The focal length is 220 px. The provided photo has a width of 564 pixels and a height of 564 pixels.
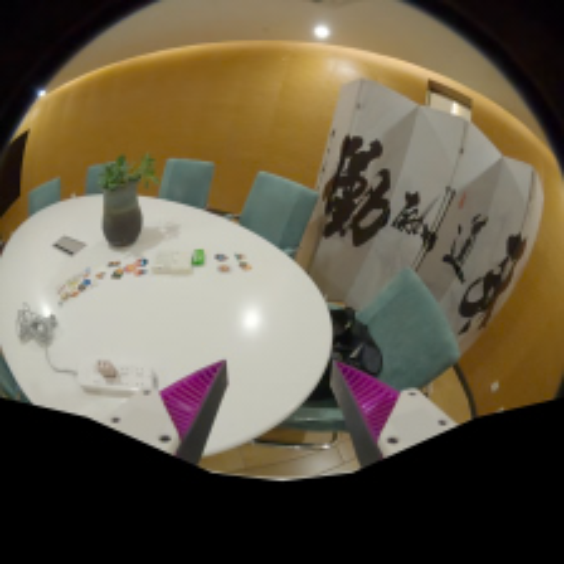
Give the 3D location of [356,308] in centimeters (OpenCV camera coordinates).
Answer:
(63.6, 23.3, 181.6)

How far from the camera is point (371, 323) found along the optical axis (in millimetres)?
892

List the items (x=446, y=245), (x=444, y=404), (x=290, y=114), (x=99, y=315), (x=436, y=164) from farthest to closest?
(x=290, y=114)
(x=444, y=404)
(x=446, y=245)
(x=436, y=164)
(x=99, y=315)

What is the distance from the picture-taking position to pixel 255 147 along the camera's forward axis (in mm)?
2278

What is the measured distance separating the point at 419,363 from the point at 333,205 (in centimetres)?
111.0

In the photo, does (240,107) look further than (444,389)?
Yes

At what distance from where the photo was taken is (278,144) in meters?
2.21

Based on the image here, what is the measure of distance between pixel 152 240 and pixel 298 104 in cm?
218.3

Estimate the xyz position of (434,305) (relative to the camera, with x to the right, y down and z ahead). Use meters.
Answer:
(0.536, 0.087, 0.638)

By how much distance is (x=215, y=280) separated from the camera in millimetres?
754

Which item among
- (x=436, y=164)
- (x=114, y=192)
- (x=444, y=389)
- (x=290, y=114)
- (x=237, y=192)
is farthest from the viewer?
(x=237, y=192)

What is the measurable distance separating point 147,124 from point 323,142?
7.659 ft

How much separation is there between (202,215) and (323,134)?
174.8cm

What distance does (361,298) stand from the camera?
1.75 m

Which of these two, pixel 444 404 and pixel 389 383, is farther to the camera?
pixel 444 404

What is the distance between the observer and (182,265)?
0.73 m

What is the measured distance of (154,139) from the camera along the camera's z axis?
2086 mm

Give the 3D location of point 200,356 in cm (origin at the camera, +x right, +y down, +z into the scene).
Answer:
(-21.0, 19.2, 51.5)

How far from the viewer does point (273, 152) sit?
2279mm

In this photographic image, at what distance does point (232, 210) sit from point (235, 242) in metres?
2.02

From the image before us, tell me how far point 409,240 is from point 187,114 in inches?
112.41

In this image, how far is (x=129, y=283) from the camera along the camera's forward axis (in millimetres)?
632

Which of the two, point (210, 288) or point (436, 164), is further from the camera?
point (436, 164)
